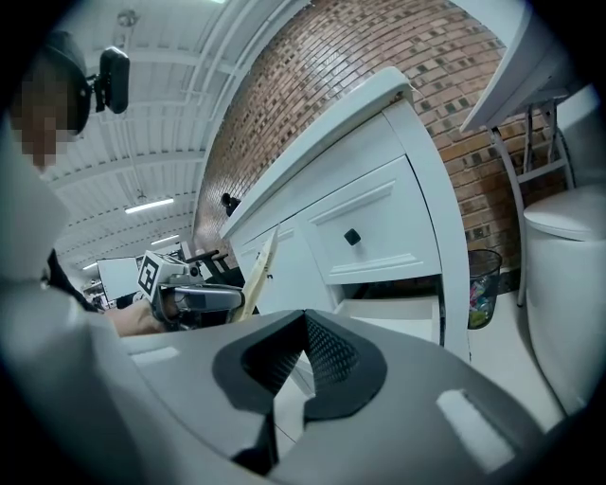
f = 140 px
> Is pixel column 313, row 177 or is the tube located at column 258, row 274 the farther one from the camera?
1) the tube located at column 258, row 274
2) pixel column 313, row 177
2
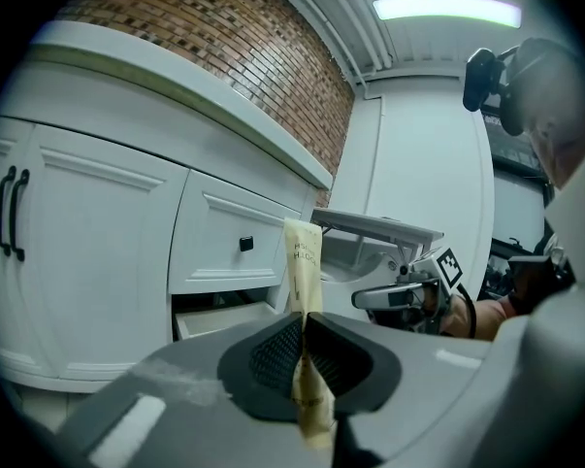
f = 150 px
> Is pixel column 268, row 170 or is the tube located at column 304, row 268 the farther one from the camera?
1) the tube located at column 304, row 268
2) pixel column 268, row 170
2
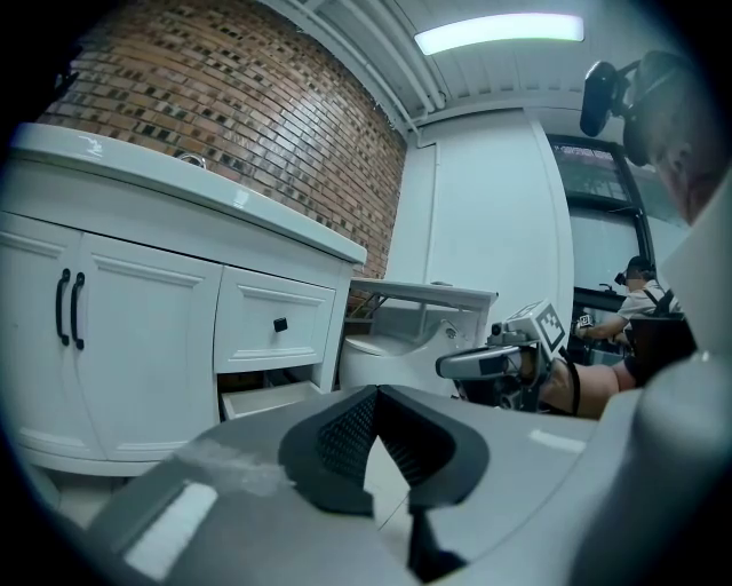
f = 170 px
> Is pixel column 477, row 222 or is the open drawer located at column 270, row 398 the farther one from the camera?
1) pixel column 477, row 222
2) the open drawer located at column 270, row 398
1
